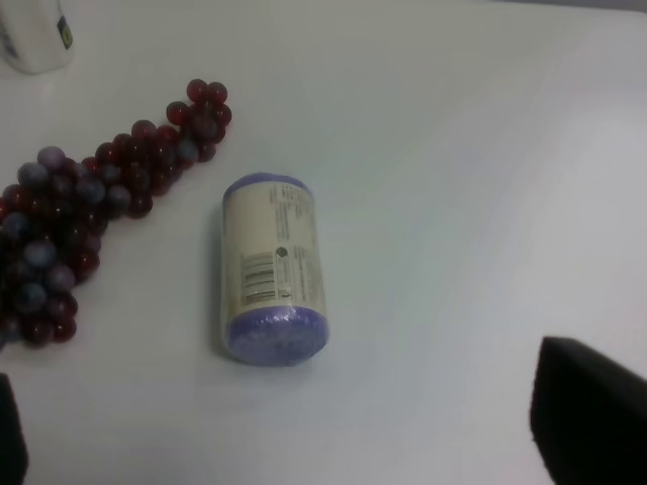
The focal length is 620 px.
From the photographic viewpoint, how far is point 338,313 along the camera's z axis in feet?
1.341

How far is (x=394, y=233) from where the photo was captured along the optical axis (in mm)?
448

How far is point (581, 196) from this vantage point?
0.474m

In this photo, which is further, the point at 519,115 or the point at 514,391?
the point at 519,115

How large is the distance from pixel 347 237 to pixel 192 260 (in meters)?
0.110

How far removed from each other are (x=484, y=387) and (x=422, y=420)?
0.150ft

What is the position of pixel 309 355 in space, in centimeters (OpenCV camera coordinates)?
(-1.2, 6.0, 37.4)

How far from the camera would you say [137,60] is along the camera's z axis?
1.811 feet

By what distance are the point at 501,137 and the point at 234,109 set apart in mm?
222

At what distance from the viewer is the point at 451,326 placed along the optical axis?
1.330 feet

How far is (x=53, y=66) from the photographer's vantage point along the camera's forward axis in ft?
1.768

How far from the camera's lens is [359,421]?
36.7cm

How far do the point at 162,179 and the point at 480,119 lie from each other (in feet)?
0.864

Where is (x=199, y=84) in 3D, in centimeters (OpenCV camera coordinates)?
(-10.1, -13.4, 48.8)

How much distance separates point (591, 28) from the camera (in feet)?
1.955

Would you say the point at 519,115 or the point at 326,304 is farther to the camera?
the point at 519,115

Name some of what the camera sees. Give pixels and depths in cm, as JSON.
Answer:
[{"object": "roll", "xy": [272, 268], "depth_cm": 36.0}, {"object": "grapes", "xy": [70, 212], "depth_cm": 39.8}]

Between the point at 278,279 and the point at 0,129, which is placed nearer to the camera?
the point at 278,279
